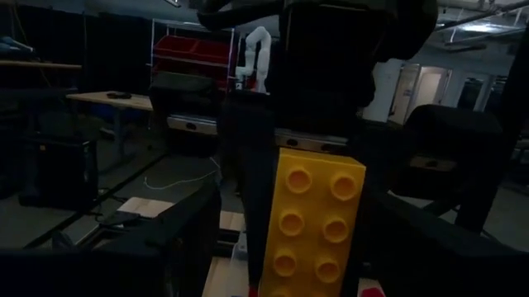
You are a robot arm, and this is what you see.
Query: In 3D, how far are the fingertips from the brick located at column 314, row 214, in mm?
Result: 17 mm
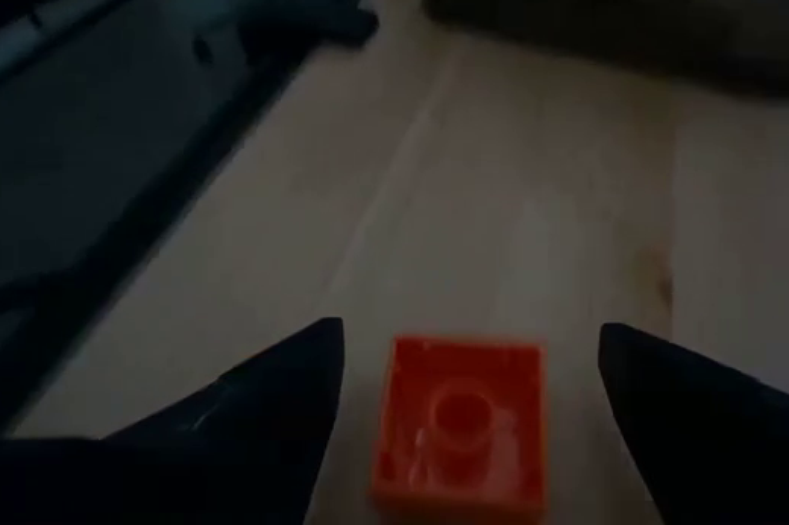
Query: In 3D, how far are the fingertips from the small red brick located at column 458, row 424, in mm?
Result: 21 mm
